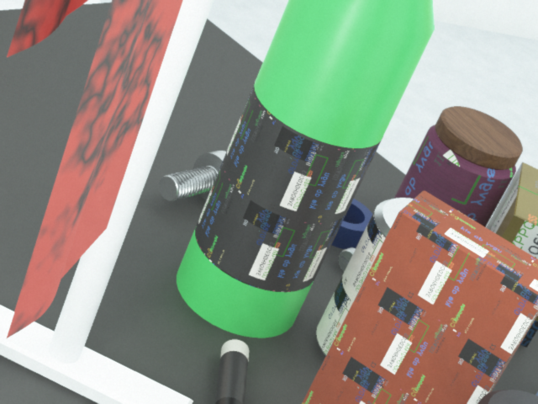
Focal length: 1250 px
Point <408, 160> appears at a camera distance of 306.6 centimeters.
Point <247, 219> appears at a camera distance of 78.8 centimeters.
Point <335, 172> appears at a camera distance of 76.7 centimeters.
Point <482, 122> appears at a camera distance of 97.8 centimeters.
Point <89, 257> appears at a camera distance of 68.9 centimeters.
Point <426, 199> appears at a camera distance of 69.1 centimeters.
